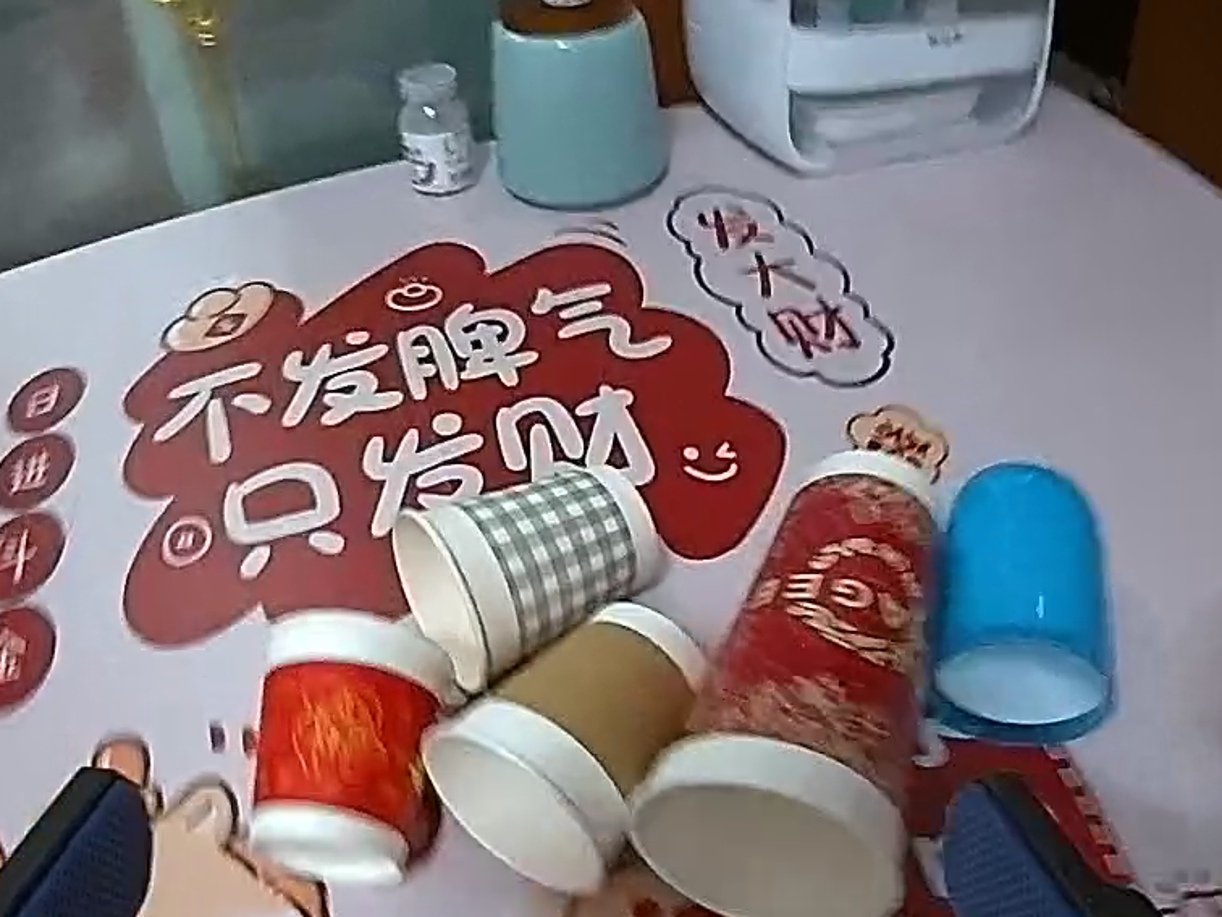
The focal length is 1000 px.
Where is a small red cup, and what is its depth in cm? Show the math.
Pixel: (358, 689)
Opposite edges: (257, 732), (420, 762)
Size in the image = √((420 - 257)² + (762 - 732)²) = 166 px
Actual size ≈ 5.6 cm
Depth = focal length · actual size / size in the image = 1000 · 5.6 / 166 = 33.7 cm
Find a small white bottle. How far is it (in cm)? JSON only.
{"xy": [438, 141], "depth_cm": 65.4}
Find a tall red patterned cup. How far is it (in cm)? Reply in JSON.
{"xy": [779, 798], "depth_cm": 25.9}
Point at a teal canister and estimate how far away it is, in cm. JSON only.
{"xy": [582, 126], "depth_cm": 60.2}
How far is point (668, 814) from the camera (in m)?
0.29
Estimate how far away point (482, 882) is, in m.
0.33
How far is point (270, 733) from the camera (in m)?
0.32
